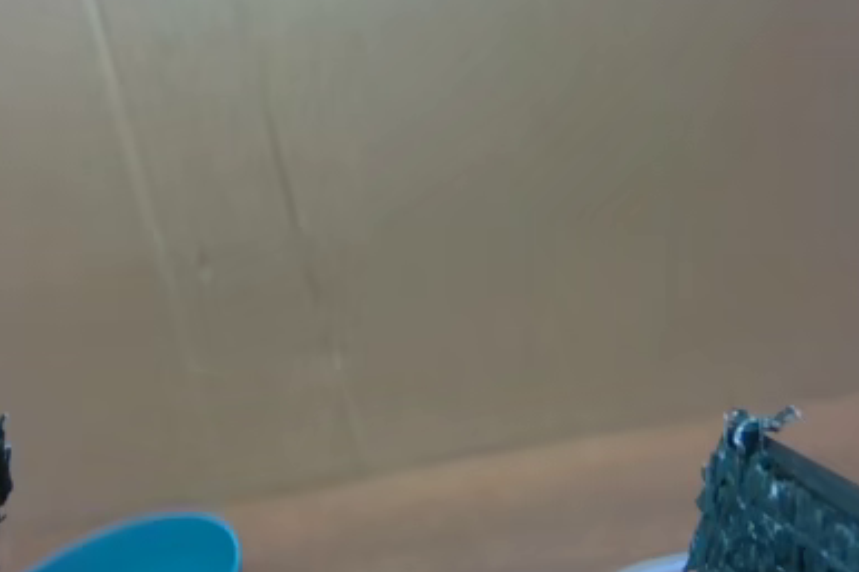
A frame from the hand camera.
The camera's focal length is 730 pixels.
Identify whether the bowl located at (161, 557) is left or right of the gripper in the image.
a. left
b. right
a

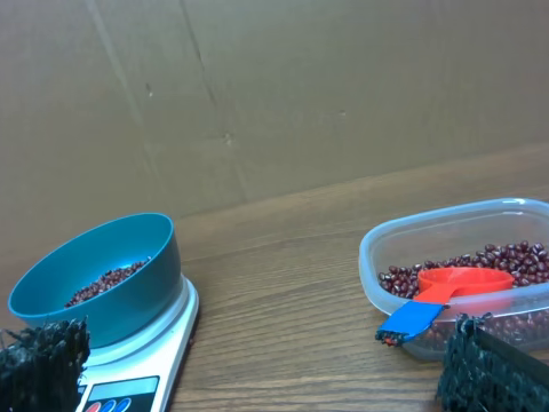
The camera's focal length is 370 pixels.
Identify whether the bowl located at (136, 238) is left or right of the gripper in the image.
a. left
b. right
a

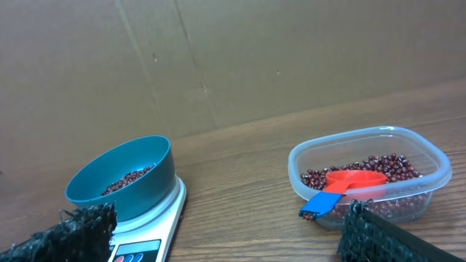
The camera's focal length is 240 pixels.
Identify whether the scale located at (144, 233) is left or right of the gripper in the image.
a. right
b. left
b

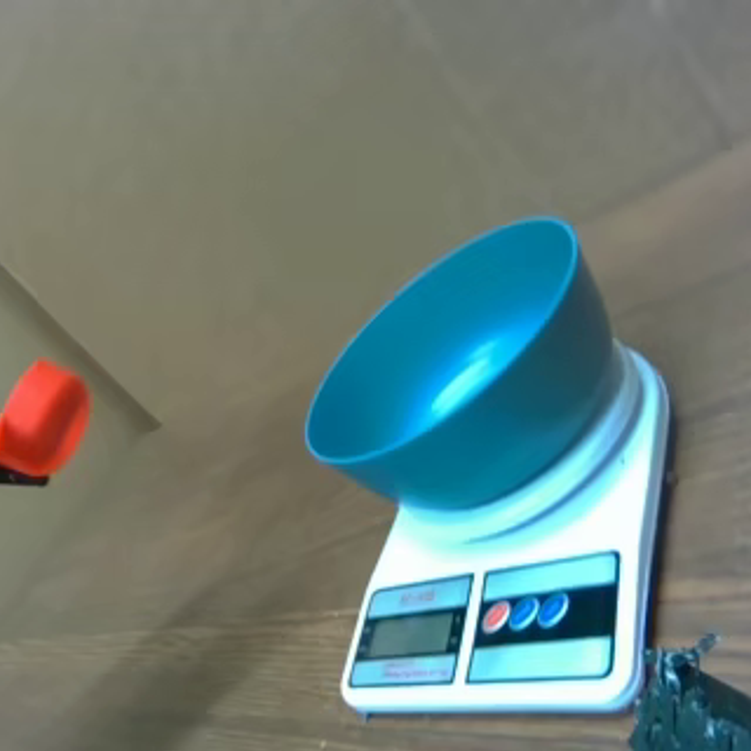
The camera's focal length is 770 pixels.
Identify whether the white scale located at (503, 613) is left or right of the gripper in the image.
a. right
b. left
a

